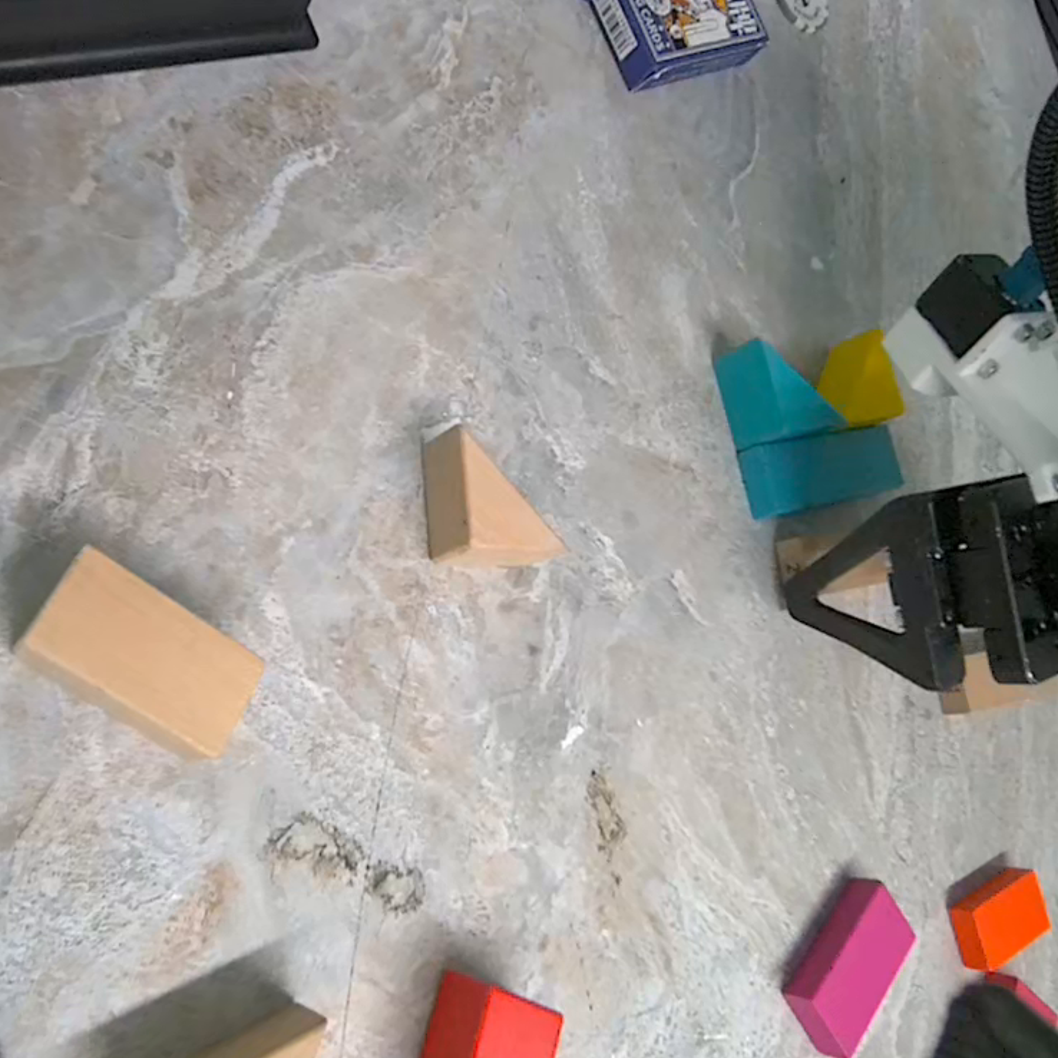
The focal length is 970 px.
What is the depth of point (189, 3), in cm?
31.1
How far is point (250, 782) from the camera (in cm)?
29.2
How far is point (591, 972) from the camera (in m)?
0.333
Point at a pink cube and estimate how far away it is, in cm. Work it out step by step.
Location: (850, 965)
Edges: (810, 1036), (889, 895)
Span in pixels = √((889 - 810)² + (1036 - 895)²) = 162 px
Actual span ≈ 6.1 cm
Distance from the camera = focal length × actual span / span in pixels = 970 × 6.1 / 162 = 36.5 cm
